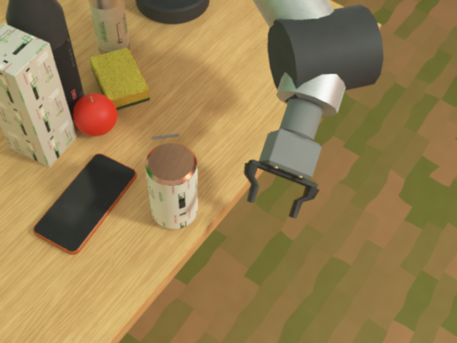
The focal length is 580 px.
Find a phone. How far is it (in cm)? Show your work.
Location: (85, 204)
Opposite edges: (52, 244), (117, 161)
Span in the image = sqrt((117 - 52)^2 + (244 - 161)^2) = 105 px
True span ≈ 15.7 cm
Distance = focal length * true span / span in the image = 580 * 15.7 / 105 = 86.7 cm
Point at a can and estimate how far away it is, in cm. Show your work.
Location: (172, 185)
Opposite edges: (148, 186), (197, 185)
Span in the image = sqrt((197 - 148)^2 + (186 - 185)^2) = 49 px
True span ≈ 6.4 cm
Distance = focal length * true span / span in the image = 580 * 6.4 / 49 = 75.8 cm
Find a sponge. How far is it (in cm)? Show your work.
Location: (120, 78)
Opposite edges: (100, 87), (139, 70)
Span in the image = sqrt((139 - 100)^2 + (87 - 70)^2) = 43 px
True span ≈ 7.1 cm
Distance = focal length * true span / span in the image = 580 * 7.1 / 43 = 95.8 cm
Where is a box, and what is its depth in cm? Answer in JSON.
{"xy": [32, 98], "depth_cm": 75.1}
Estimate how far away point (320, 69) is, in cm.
69.6
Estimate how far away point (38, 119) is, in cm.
78.3
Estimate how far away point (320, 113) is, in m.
0.725
